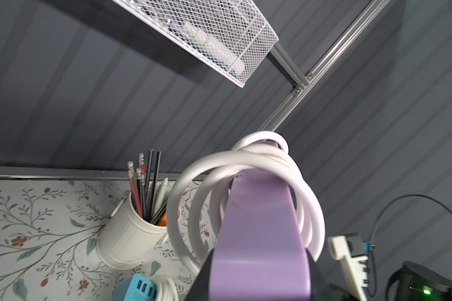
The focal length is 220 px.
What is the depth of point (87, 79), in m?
0.376
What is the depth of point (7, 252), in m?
0.301
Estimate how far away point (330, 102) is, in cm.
74.5
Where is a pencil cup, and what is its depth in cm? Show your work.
Location: (128, 236)
Endpoints: (109, 220), (145, 254)
Apparent size = √((145 - 109)² + (254 - 220)²) = 50 px
Actual size ≈ 8.1 cm
Distance from the camera = focal length · actual size / apparent size = 220 · 8.1 / 50 = 35.6 cm
